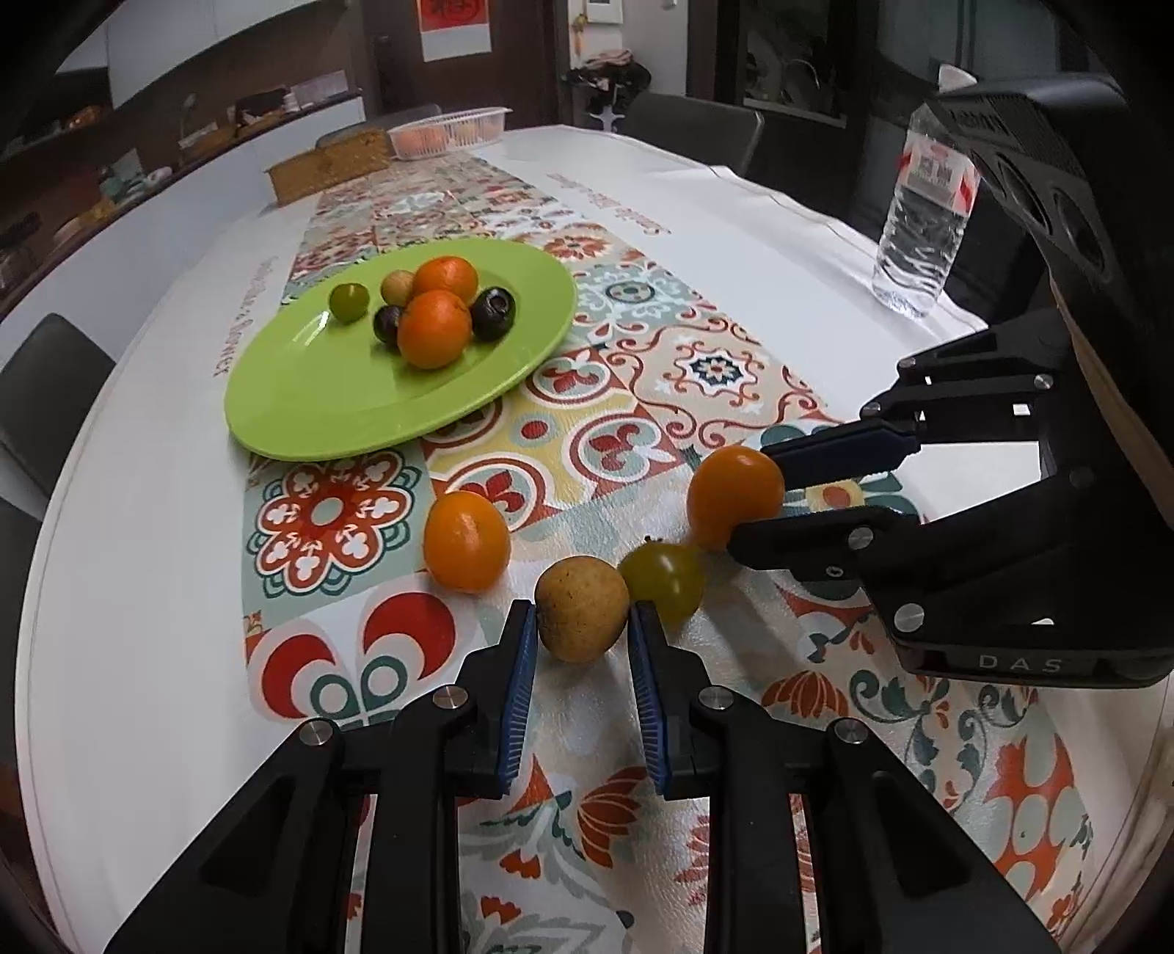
The side of the image the green tomato seen at (664, 579) must move toward to reach the green plate seen at (308, 410) is the left.
Pushing the green tomato seen at (664, 579) to the green plate seen at (308, 410) moves it, in depth from the camera, farther
toward the green tomato seen at (664, 579), the camera-relative depth direction for the wicker box seen at (330, 166): closer
